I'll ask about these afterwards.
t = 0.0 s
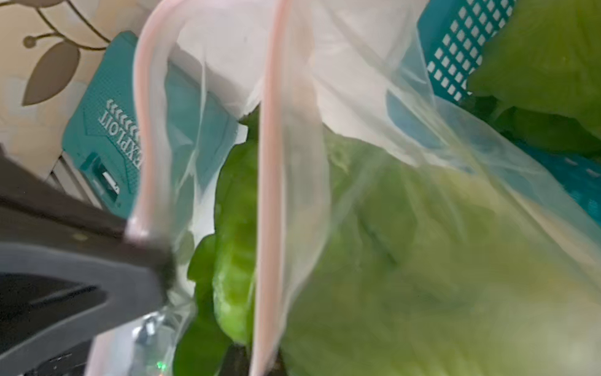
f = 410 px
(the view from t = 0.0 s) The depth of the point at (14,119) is 55.8 cm.
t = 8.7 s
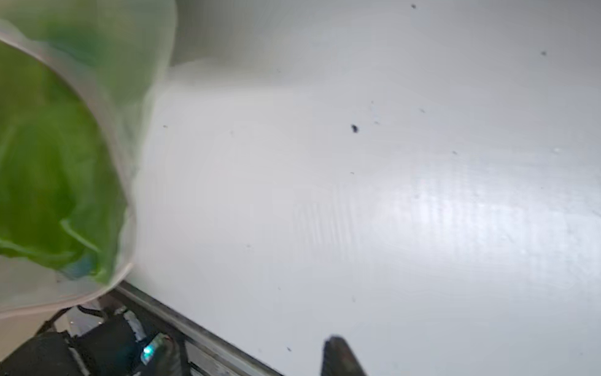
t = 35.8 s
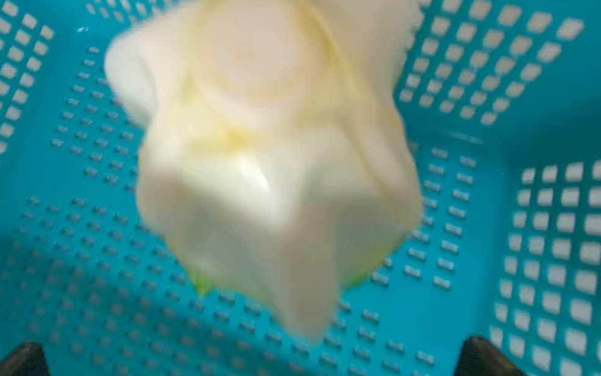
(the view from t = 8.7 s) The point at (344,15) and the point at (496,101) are 7.8 cm apart.
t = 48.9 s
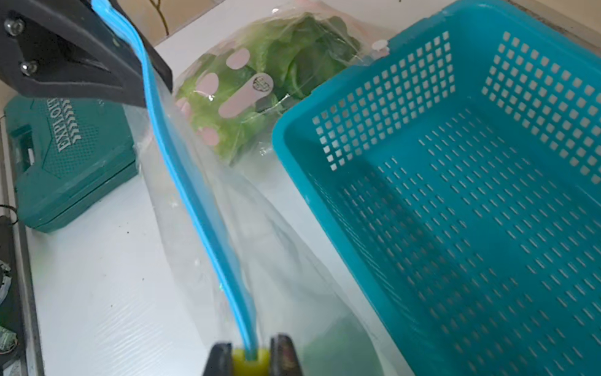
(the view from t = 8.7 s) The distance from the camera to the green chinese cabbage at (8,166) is 14.1 cm.
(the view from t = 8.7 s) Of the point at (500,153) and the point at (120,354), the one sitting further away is the point at (120,354).
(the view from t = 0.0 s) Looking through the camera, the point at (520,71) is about 27.6 cm away.
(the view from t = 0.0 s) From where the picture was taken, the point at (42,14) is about 50.2 cm away.
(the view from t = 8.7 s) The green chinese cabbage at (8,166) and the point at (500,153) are 19.8 cm apart.
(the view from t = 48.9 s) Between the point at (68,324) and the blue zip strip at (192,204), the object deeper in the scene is the point at (68,324).
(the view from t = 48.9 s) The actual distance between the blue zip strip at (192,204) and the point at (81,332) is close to 45.0 cm.
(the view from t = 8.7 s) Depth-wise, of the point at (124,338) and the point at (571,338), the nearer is the point at (571,338).
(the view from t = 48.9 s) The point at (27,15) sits 14.3 cm from the camera.
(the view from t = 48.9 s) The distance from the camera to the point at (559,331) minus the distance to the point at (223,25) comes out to -26.3 cm.
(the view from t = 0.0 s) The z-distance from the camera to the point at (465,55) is 33.7 cm.
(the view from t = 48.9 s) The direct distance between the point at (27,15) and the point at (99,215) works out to 43.0 cm.
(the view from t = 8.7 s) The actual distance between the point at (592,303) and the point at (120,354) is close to 44.1 cm.
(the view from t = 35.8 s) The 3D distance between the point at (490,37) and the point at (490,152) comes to 7.9 cm.
